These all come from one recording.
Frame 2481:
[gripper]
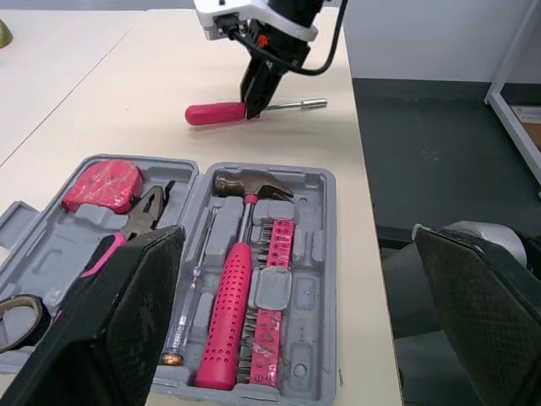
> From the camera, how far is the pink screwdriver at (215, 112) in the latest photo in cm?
38.7 centimeters
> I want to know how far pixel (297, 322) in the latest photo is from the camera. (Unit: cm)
22.8 centimeters
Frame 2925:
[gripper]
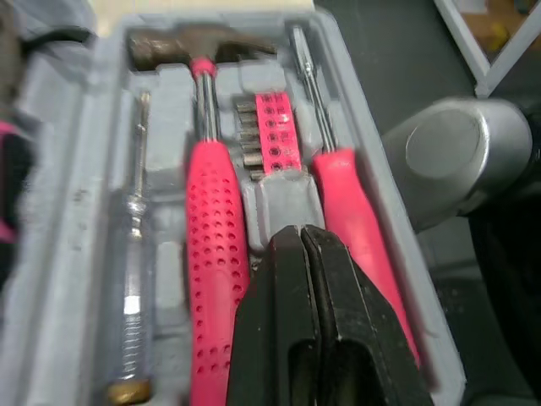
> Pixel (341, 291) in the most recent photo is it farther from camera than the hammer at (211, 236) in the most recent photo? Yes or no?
No
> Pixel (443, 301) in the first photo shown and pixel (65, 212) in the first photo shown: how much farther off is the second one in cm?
21.5 centimeters
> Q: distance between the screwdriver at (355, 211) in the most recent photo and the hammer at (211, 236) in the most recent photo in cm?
5.4 centimeters
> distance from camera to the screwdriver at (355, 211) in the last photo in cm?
12.5 centimeters
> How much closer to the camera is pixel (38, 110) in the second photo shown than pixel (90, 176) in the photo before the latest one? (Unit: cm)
16.5 centimeters
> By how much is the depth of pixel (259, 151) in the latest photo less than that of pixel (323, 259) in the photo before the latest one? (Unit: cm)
10.3 centimeters
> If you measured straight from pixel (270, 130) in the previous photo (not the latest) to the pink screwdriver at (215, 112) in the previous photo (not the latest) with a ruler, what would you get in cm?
6.7 centimeters
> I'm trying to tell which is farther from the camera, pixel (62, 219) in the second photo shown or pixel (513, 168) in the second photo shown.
Pixel (513, 168) in the second photo shown
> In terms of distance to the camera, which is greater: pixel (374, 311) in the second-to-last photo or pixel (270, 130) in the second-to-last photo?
Pixel (270, 130) in the second-to-last photo
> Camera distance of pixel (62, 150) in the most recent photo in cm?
13.6 centimeters
